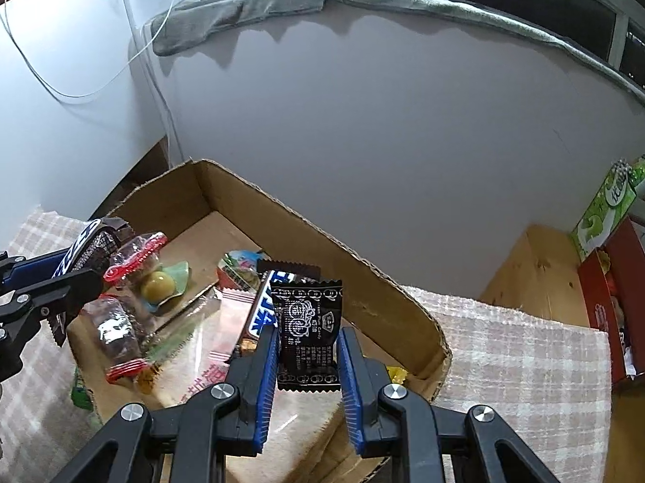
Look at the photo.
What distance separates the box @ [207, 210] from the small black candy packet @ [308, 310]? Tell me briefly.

That's roughly 20.9 centimeters.

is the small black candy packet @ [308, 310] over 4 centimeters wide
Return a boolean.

false

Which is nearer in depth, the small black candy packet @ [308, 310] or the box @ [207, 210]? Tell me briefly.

That would be the small black candy packet.

